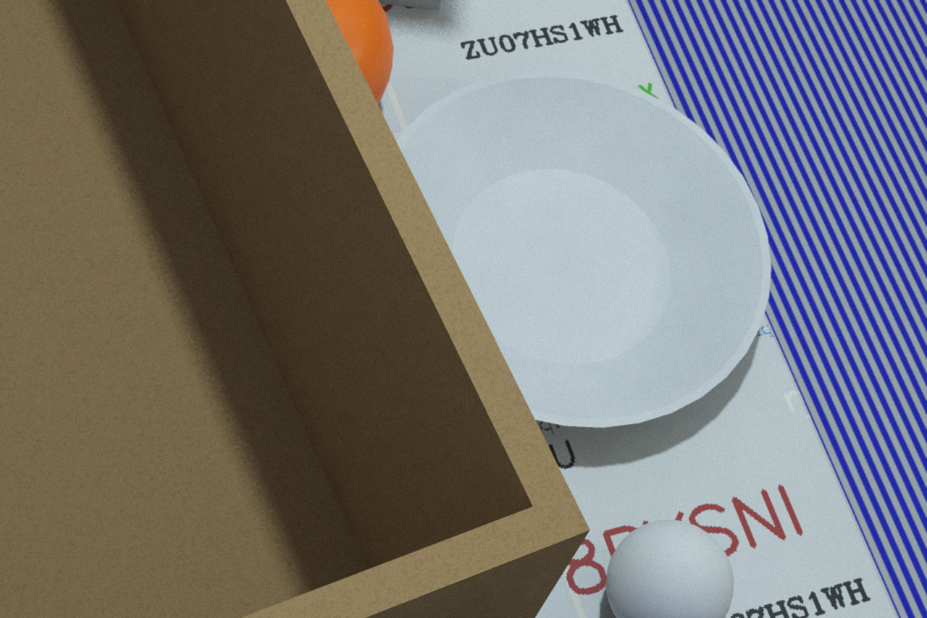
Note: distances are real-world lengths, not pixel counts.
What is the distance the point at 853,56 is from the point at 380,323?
5.043ft

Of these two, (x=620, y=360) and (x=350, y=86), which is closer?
(x=350, y=86)

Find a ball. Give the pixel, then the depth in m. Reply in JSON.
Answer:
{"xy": [669, 573], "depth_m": 0.543}

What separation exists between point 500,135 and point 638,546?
0.167 metres

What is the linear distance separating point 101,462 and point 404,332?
0.159m

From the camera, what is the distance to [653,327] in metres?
0.623

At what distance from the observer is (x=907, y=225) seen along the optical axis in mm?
1824

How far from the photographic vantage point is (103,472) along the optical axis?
1.860 feet

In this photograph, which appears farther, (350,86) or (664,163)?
(664,163)

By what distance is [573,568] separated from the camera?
58.1cm

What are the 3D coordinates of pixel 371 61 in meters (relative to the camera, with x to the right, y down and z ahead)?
(-0.031, -0.083, 0.603)

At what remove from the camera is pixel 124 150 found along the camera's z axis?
0.623m

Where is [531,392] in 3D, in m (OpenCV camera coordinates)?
(0.023, 0.028, 0.591)

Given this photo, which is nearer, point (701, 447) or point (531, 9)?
point (701, 447)

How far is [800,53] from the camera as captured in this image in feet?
6.251

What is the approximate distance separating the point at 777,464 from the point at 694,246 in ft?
0.273

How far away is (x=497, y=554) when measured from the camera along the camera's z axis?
1.300ft

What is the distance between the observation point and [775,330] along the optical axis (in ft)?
5.711
